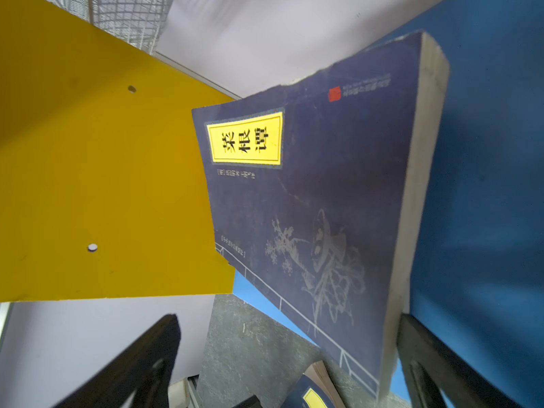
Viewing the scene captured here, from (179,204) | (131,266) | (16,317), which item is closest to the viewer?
(131,266)

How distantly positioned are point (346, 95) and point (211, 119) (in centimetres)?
13.1

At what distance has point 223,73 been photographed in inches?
21.26

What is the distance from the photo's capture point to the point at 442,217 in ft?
0.349

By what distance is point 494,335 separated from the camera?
0.282 feet

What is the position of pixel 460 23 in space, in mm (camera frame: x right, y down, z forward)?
(99, -89, 111)

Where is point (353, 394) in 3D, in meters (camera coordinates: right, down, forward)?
(0.099, 0.215, 0.276)

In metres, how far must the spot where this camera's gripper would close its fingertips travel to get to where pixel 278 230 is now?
0.055

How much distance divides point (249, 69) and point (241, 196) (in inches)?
16.88

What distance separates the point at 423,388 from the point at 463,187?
80mm

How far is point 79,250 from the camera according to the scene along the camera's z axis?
0.186 m

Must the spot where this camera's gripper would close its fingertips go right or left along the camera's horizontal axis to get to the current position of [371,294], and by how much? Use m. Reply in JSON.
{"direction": "right", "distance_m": 0.035}

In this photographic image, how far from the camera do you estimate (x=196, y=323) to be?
0.654 m

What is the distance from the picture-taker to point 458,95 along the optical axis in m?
0.108

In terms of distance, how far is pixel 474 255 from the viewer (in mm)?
94

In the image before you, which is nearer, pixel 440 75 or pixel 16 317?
pixel 440 75

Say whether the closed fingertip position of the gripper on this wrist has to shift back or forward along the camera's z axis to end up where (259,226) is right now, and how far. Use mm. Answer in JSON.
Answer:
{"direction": "forward", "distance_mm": 64}

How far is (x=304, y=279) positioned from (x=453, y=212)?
0.079 metres

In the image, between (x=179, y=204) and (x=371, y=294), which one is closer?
(x=371, y=294)

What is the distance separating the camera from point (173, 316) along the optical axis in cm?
9.6

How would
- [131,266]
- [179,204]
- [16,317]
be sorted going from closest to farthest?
[131,266] → [179,204] → [16,317]

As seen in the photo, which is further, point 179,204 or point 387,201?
point 179,204

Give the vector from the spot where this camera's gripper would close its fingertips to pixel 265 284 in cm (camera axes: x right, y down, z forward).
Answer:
(-0.9, 0.5, 6.9)

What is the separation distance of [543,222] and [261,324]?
0.434 metres

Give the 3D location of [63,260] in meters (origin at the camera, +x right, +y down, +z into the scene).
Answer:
(-0.154, 0.039, 0.181)

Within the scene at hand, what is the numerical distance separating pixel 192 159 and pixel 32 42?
0.429ft

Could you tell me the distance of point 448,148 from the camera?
0.355 feet
